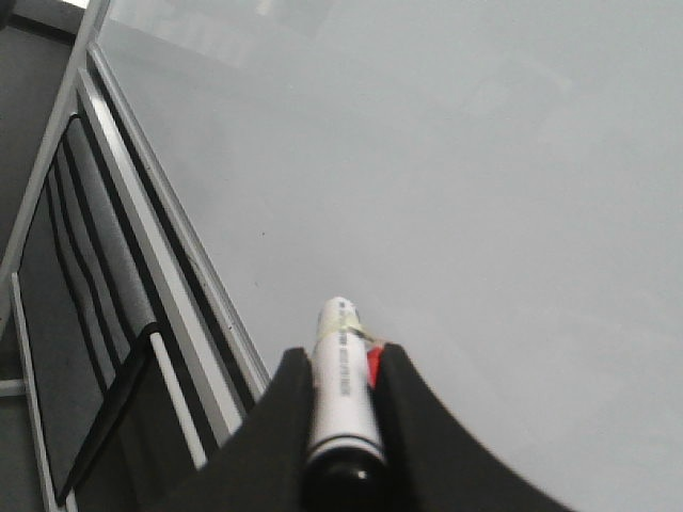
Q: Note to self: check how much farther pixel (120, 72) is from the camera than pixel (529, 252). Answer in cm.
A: 37.9 centimeters.
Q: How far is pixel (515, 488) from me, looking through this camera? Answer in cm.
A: 6.6 centimeters.
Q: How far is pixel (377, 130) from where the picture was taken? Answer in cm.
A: 31.3 centimeters.
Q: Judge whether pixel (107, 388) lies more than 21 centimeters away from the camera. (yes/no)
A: Yes.
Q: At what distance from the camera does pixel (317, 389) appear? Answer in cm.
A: 9.6 centimeters.
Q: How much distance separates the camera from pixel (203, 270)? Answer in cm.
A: 42.6 centimeters.
